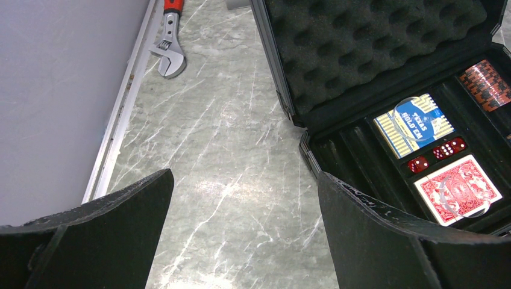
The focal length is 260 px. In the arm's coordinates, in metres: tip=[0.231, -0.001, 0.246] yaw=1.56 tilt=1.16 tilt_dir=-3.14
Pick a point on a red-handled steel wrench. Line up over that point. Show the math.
Red-handled steel wrench: at (166, 48)
Spot straight below the gripper: (255, 202)
Gap right in the picture ~ -0.157 m
Gap up in the picture ~ 0.259 m
Picture right, in the arm's axes = (cos(yaw), sin(yaw)) = (cos(1.56), sin(1.56)) = (0.011, 1.000)
Picture up, in the arm's axes = (-sin(yaw), cos(yaw)) = (-1.000, 0.011)
Move = gap right * picture right + gap up * picture up = -0.157 * (0.011, 1.000) + 0.259 * (-1.000, 0.011) = (-0.261, -0.154) m
Goal = tip + move = (0.231, -0.001) + (-0.261, -0.154) = (-0.030, -0.155) m
Length of the move = sqrt((-0.261)**2 + (-0.154)**2) = 0.303 m
Lined up to begin with (within 0.02 m)? 0.303 >= 0.02, so no
